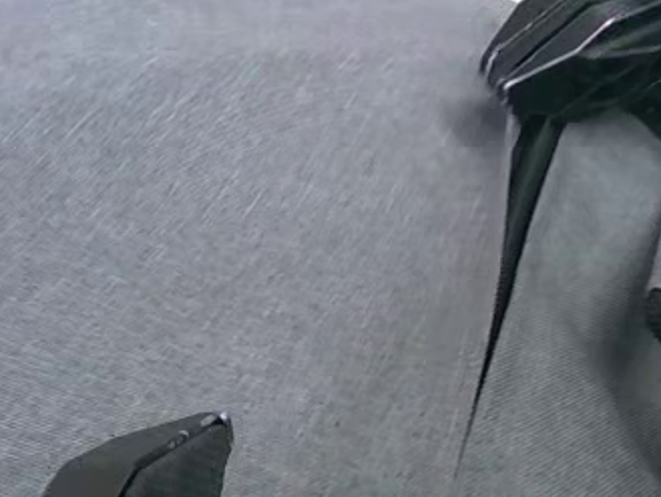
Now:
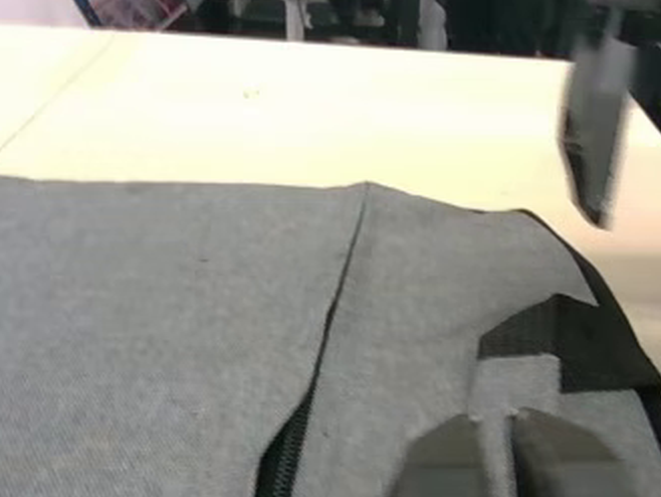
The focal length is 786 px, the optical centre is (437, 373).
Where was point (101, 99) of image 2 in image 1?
out of view
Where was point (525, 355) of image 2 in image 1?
out of view
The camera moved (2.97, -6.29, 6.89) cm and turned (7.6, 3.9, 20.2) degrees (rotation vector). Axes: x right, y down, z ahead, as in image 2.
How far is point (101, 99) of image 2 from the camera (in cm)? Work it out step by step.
In image 1: out of view, so can't triangulate
Depth by eye ≈ 54.3 cm
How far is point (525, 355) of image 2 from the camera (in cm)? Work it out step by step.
In image 1: out of view, so can't triangulate
Depth by eye ≈ 19.9 cm
